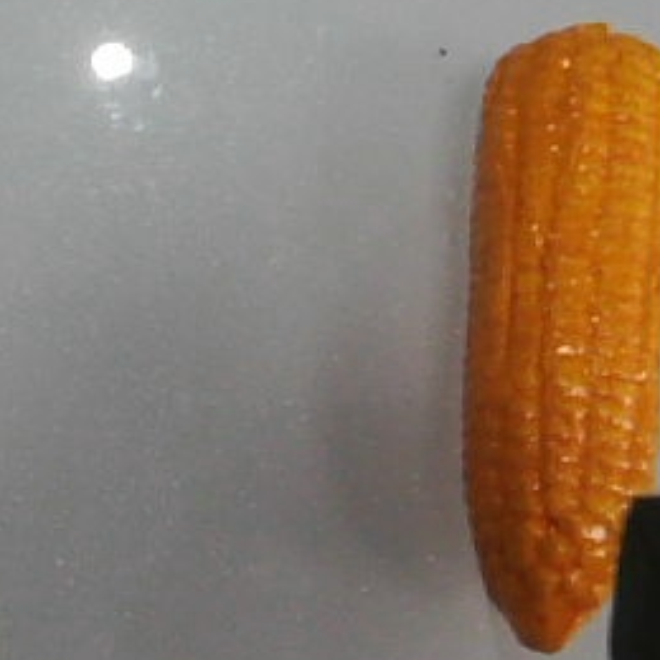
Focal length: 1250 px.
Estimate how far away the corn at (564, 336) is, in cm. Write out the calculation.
Physical size ≈ 13.3 cm
Opposite edges: (546, 651), (582, 27)
Size in pixels = √((582 - 546)² + (651 - 27)²) = 625 px
Depth = focal length × physical size / size in pixels = 1250 × 13.3 / 625 = 26.6 cm
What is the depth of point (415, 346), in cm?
29.6
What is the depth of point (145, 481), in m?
0.286
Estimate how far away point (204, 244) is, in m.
0.308
